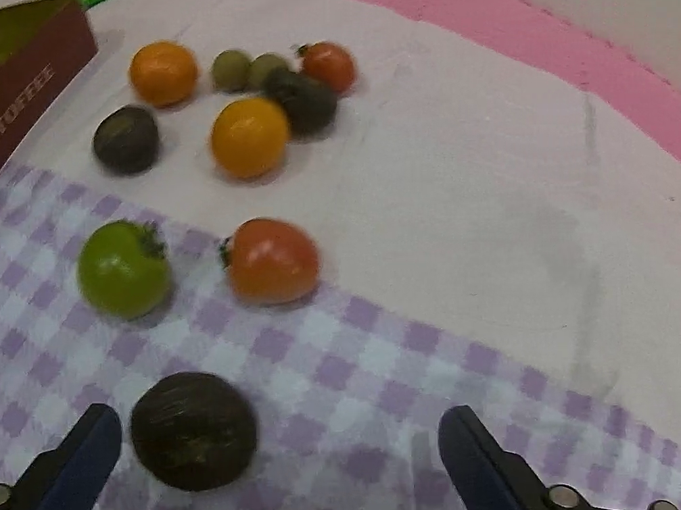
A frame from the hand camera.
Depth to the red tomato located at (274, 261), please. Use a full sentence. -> The depth of the red tomato located at (274, 261) is 14.8 centimetres.
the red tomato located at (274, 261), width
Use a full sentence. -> To grasp the red tomato located at (274, 261), the gripper must open about 3.6 centimetres.
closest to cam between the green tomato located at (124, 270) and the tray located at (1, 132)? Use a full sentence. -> The green tomato located at (124, 270) and the tray located at (1, 132) differ in depth, and the closer of them is the green tomato.
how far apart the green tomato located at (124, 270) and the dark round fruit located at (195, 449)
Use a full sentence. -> The segment joining the green tomato located at (124, 270) and the dark round fruit located at (195, 449) has a length of 6.8 centimetres.
